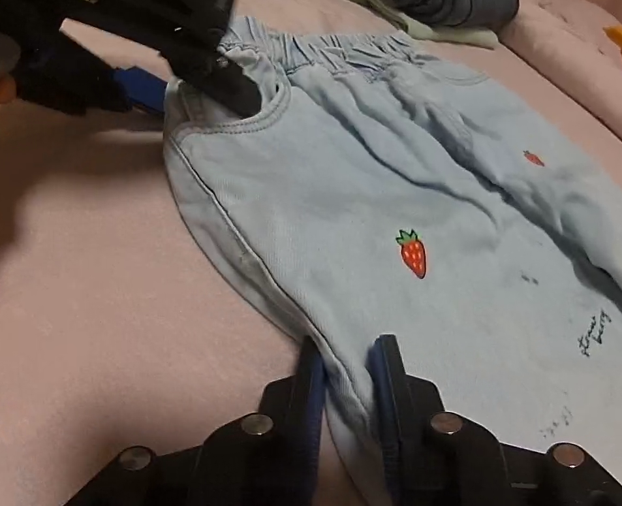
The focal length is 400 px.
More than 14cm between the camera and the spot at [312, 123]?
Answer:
Yes.
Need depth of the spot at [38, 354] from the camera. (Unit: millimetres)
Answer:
98mm.
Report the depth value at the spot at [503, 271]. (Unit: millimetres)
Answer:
The spot at [503, 271] sits about 163mm away.
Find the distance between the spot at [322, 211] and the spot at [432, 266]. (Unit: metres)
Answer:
Somewhere around 0.048m.
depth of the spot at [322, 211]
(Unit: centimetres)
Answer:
About 15.6cm.
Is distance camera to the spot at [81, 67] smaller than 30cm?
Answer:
Yes.
